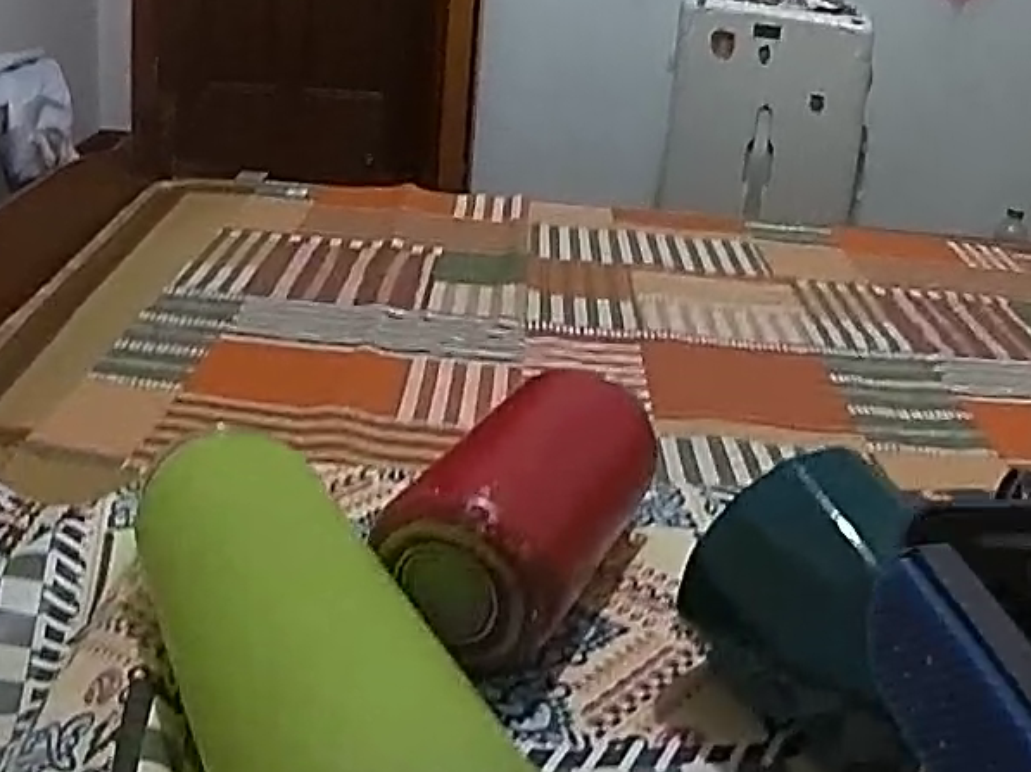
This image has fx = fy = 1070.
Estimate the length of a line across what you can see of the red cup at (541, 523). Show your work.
True span ≈ 5.5 cm
Edge pixels: (463, 436), (591, 579)
Span in the image = √((591 - 463)² + (579 - 436)²) = 192 px
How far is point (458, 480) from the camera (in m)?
0.29
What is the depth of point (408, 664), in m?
0.21
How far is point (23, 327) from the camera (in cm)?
92.5
